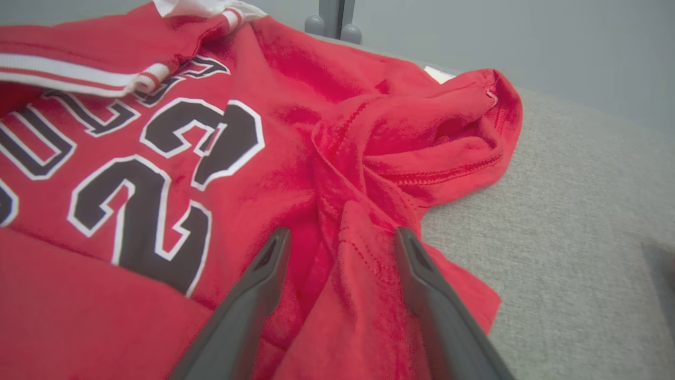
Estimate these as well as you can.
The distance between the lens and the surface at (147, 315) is 7.5 cm.
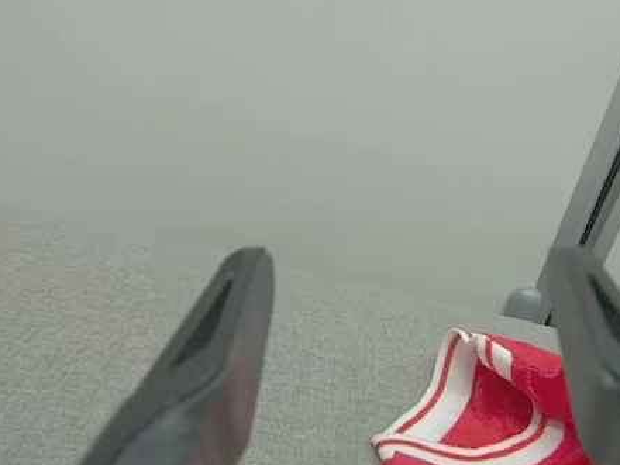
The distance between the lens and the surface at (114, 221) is 82.3 cm.
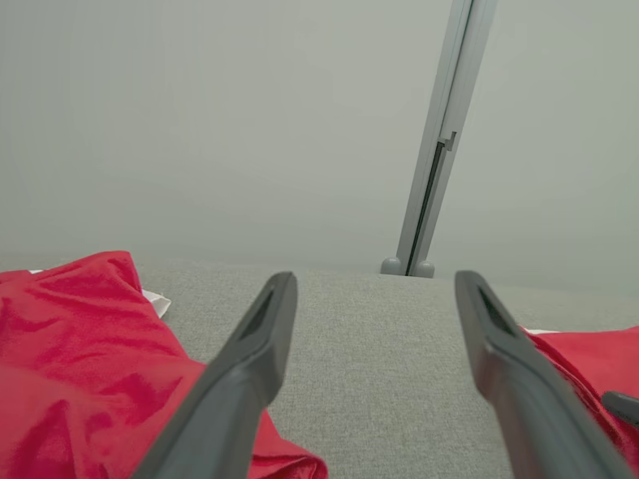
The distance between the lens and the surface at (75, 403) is 18.8 cm.
